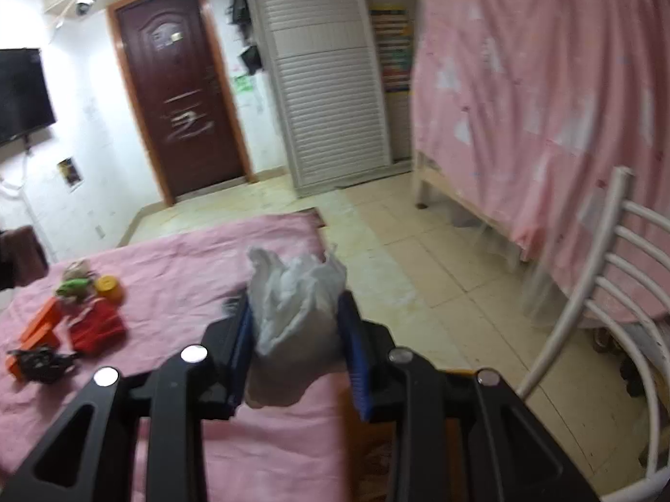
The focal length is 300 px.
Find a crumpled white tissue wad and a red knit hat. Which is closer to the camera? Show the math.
Crumpled white tissue wad: at (292, 307), depth ≈ 9.6 cm
Red knit hat: at (98, 325), depth ≈ 26.1 cm
Compare the depths: 9.6 < 26.1
Closer to the camera: crumpled white tissue wad
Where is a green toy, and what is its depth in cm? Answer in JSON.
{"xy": [74, 285], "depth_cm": 30.6}
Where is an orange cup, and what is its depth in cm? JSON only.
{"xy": [109, 285], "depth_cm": 31.5}
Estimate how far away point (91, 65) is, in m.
1.87
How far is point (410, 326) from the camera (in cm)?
106.9
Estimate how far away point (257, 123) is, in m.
2.48
